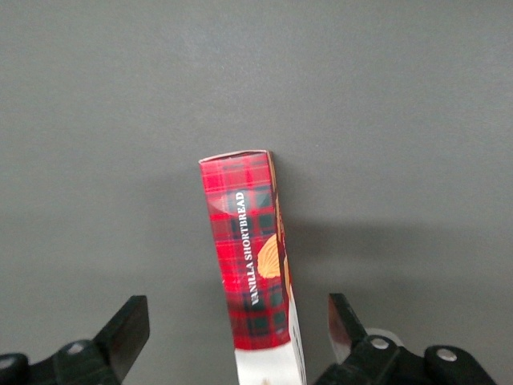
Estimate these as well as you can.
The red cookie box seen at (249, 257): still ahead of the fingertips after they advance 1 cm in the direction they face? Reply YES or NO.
YES
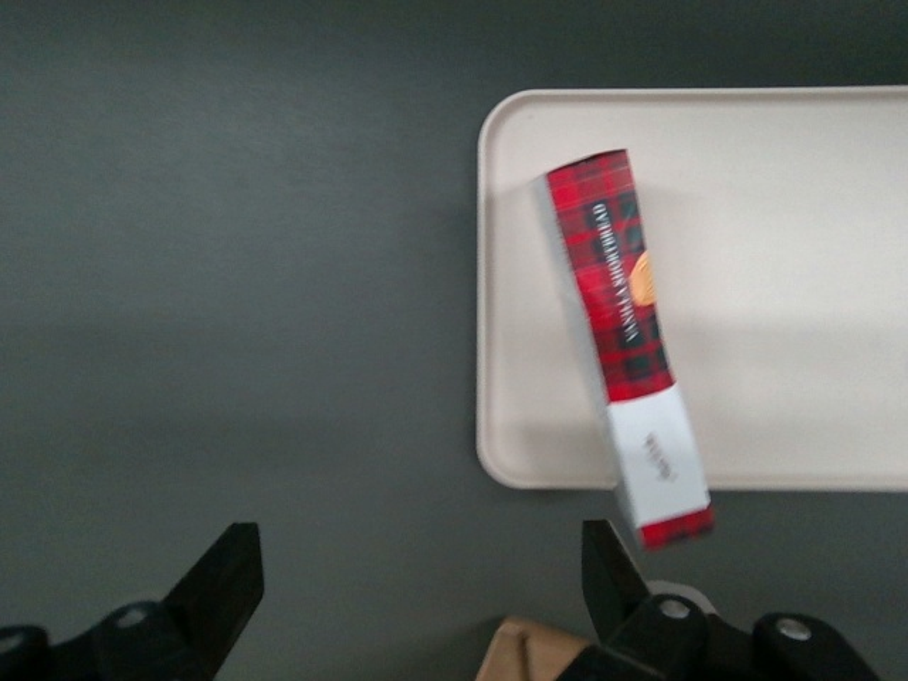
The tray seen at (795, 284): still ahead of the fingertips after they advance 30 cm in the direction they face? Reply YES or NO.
NO
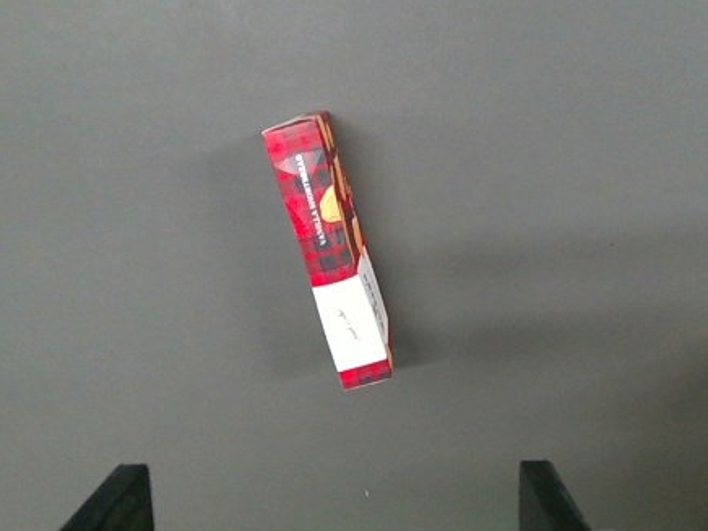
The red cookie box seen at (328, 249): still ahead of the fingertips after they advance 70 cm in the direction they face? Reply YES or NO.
NO
